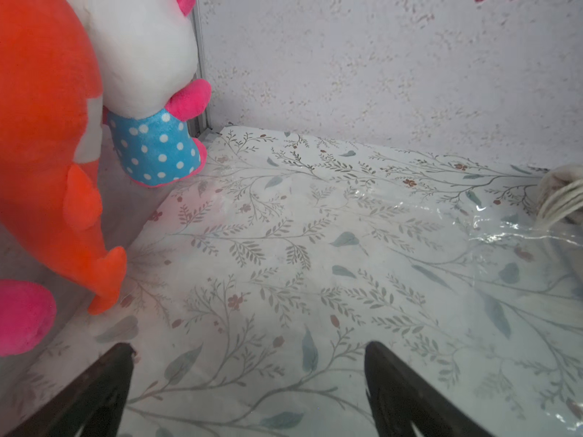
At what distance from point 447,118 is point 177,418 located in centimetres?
46.0

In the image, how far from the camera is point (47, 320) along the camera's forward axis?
11.9 centimetres

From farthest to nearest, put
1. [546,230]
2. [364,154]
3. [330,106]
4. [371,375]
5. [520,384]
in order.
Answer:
[330,106], [364,154], [546,230], [520,384], [371,375]

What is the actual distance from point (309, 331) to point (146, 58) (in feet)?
0.722

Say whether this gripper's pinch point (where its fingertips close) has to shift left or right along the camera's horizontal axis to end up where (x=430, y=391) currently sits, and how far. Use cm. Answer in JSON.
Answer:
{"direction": "right", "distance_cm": 5.2}

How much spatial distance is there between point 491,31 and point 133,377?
1.627ft

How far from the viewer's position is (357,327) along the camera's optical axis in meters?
0.199

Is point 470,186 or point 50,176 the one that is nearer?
point 50,176

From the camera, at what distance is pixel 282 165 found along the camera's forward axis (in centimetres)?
33.8

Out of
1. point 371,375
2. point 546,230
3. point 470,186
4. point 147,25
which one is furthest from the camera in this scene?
point 470,186

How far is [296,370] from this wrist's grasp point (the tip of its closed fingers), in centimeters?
9.5

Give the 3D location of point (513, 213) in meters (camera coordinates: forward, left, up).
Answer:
(0.295, -0.230, 0.005)

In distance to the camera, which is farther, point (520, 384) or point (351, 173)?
point (351, 173)

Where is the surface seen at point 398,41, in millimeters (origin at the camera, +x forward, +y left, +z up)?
(342, -137, 218)

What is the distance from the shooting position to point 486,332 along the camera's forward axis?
20.3 centimetres

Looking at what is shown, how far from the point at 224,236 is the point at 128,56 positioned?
15.8 cm

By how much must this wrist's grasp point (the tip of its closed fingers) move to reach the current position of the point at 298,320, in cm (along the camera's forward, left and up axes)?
(10.3, -1.8, -2.7)

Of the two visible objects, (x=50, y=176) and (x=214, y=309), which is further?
(x=214, y=309)

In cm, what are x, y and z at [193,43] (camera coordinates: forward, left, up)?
(18.1, 7.7, 12.8)

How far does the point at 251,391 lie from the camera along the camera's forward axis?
162 mm

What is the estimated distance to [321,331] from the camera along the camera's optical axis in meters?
0.194

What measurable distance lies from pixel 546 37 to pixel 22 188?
513 millimetres

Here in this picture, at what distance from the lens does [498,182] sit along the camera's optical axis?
1.088 feet

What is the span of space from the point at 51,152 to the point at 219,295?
0.146 meters

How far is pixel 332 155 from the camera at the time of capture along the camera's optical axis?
14.19 inches

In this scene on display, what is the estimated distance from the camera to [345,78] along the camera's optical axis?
376 millimetres

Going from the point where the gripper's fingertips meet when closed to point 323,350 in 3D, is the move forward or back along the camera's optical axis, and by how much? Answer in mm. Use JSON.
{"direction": "forward", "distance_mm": 90}
